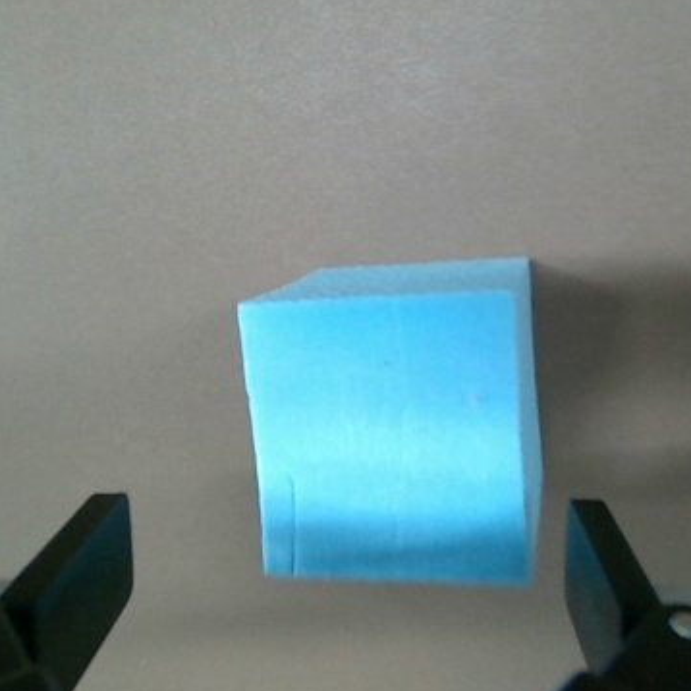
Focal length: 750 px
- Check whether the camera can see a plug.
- No
